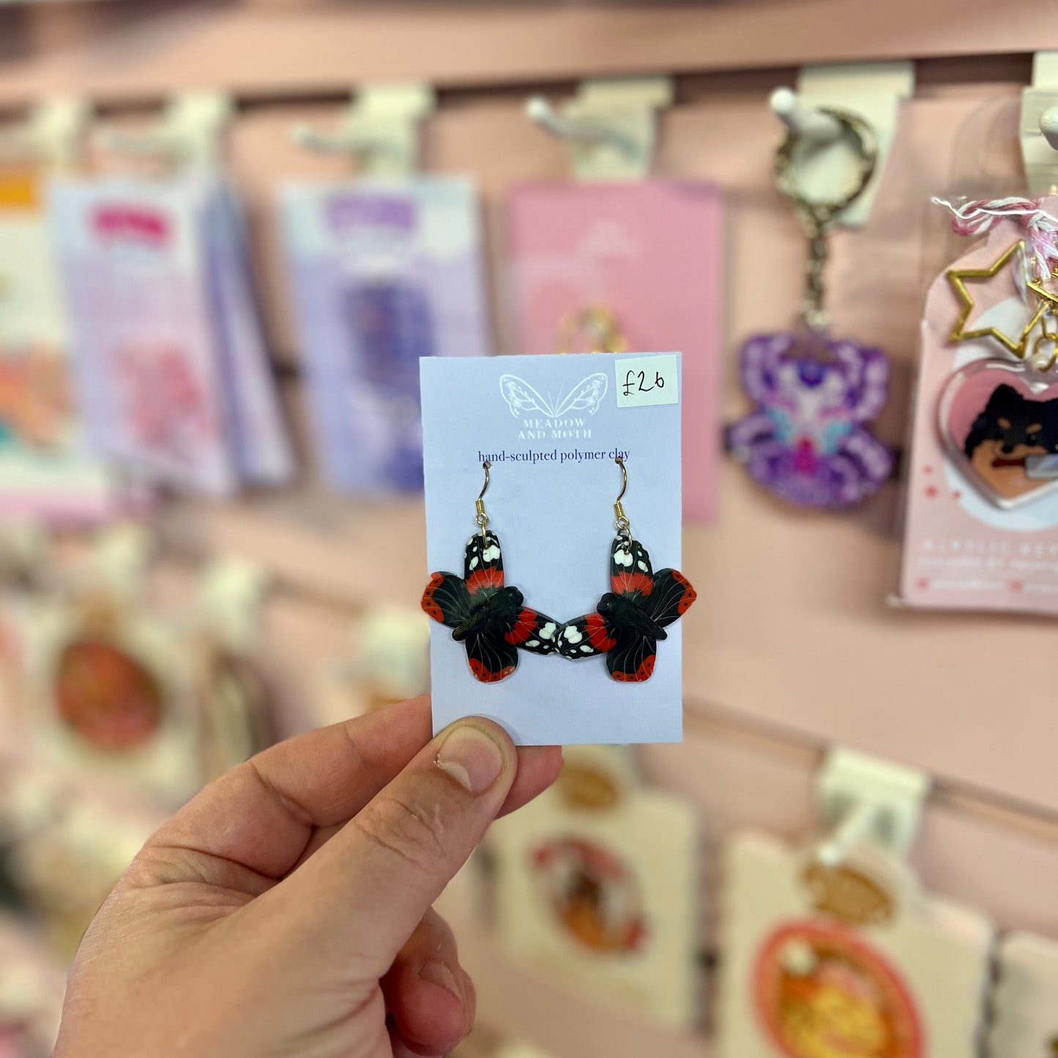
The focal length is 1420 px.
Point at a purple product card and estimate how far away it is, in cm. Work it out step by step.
Location: (556, 525)
Edges: (544, 356), (570, 744)
Size in the image = sqrt((570 - 544)**2 + (744 - 356)**2) = 389 px
Actual size ~ 9.9 cm
Depth = focal length * actual size / size in the image = 1420 * 9.9 / 389 = 36.1 cm
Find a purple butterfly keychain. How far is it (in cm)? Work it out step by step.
Location: (813, 373)
Edges: (810, 504), (826, 110)
Size in the image = sqrt((826 - 810)**2 + (504 - 110)**2) = 394 px
Actual size ~ 11.9 cm
Depth = focal length * actual size / size in the image = 1420 * 11.9 / 394 = 42.9 cm
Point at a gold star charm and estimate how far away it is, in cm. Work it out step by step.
Location: (968, 304)
Edges: (970, 268), (1021, 359)
Size in the image = sqrt((1021 - 970)**2 + (359 - 268)**2) = 104 px
Actual size ~ 2.7 cm
Depth = focal length * actual size / size in the image = 1420 * 2.7 / 104 = 36.9 cm
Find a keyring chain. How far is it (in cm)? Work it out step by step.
Location: (823, 209)
Edges: (804, 323), (840, 110)
Size in the image = sqrt((840 - 804)**2 + (323 - 110)**2) = 216 px
Actual size ~ 6.3 cm
Depth = focal length * actual size / size in the image = 1420 * 6.3 / 216 = 41.4 cm
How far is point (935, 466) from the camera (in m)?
0.397
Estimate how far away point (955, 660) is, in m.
0.435
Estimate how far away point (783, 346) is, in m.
0.429
